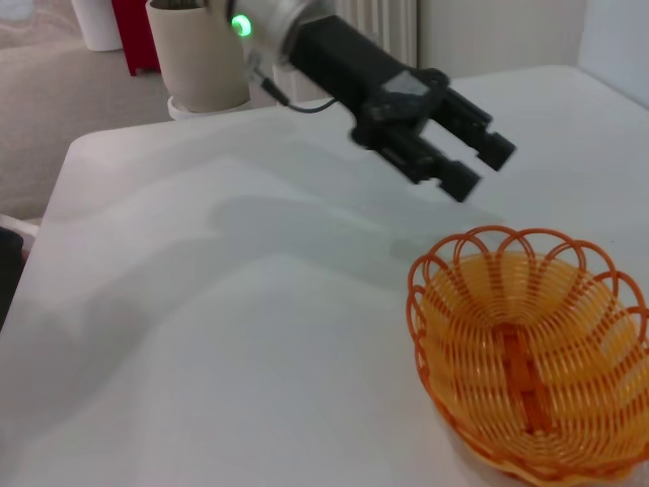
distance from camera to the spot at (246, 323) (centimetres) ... 40
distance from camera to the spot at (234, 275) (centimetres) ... 45
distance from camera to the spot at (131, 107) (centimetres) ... 270
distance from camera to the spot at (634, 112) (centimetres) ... 62
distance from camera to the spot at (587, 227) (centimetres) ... 46
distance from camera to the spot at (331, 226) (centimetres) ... 49
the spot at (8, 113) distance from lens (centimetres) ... 277
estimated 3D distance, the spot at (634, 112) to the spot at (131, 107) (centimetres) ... 244
